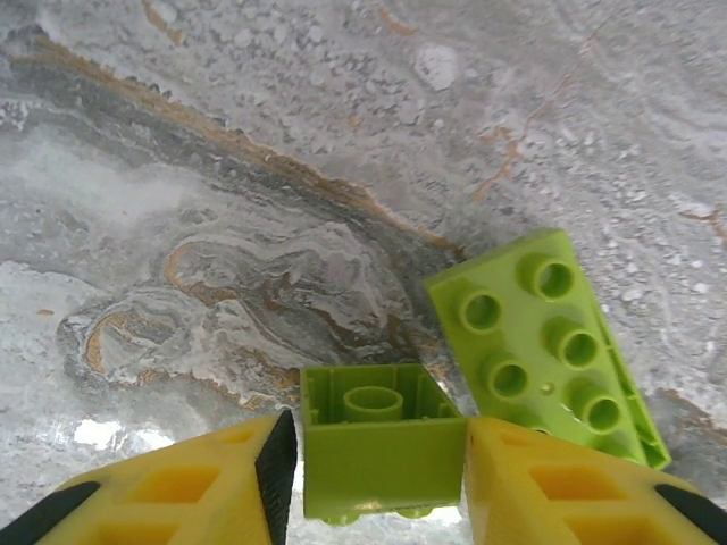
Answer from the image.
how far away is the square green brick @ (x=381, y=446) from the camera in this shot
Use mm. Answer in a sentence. The range from the camera to the square green brick @ (x=381, y=446) is 84 millimetres.
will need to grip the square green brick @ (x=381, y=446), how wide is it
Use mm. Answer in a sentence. The physical width of the square green brick @ (x=381, y=446) comes out to 31 millimetres.
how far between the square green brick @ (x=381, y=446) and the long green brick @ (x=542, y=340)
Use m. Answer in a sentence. The Euclidean distance from the square green brick @ (x=381, y=446) to the long green brick @ (x=542, y=340) measures 0.04 metres.
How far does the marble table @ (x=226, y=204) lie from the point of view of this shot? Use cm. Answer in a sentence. The camera sees the marble table @ (x=226, y=204) at a depth of 10 centimetres.
